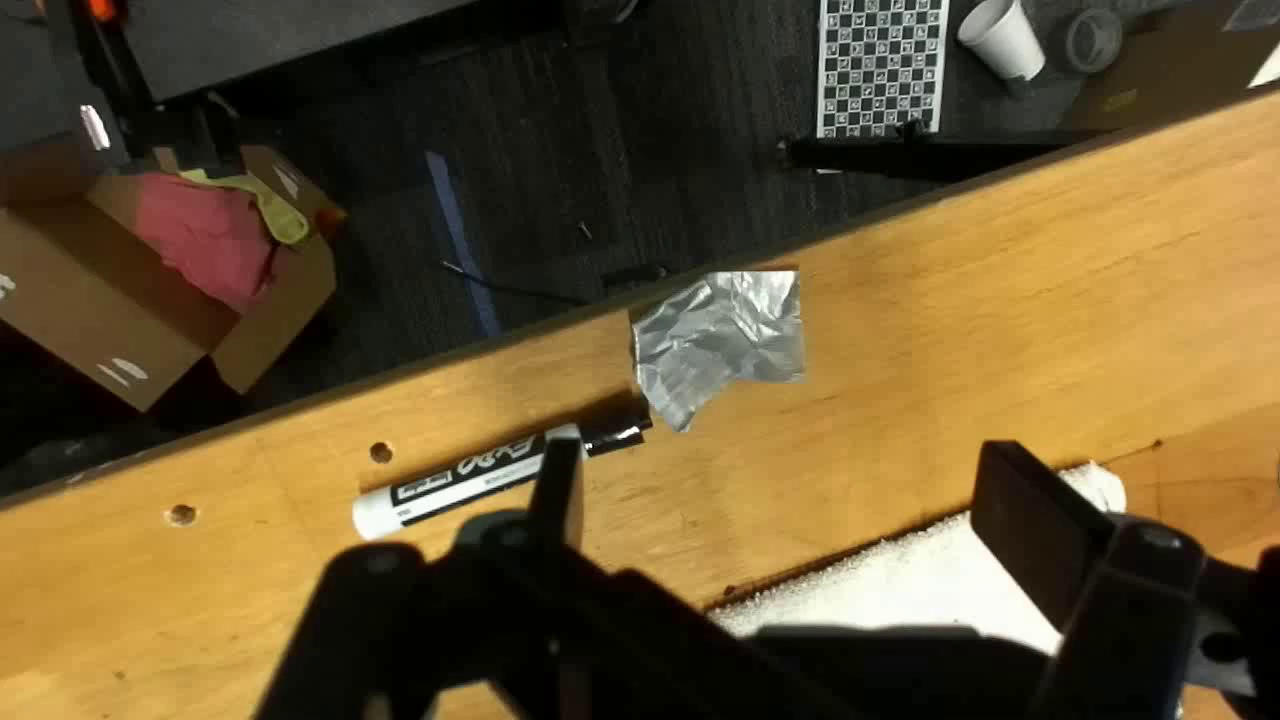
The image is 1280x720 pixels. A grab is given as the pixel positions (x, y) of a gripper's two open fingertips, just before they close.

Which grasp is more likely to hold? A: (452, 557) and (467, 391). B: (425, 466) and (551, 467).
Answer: A

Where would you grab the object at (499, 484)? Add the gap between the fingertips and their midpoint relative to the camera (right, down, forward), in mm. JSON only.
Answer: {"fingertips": [[436, 439], [472, 516]], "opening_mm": 37, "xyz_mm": [-76, 46, 295]}

